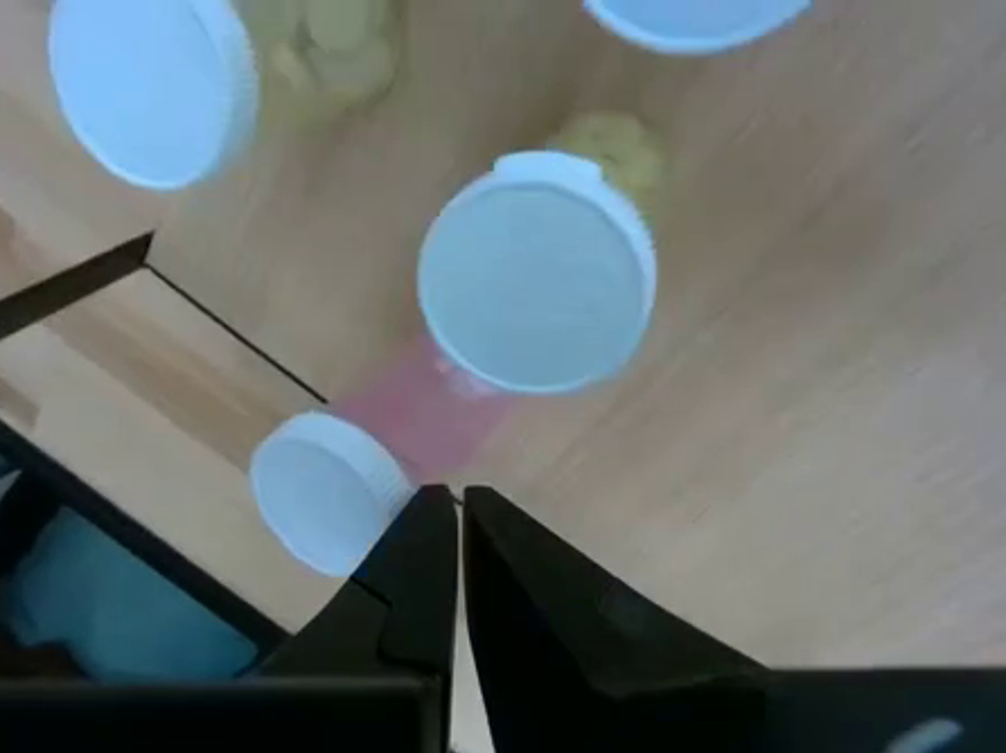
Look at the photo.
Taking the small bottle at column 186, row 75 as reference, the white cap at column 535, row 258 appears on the right side in the photo.
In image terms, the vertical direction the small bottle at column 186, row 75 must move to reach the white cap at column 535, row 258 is down.
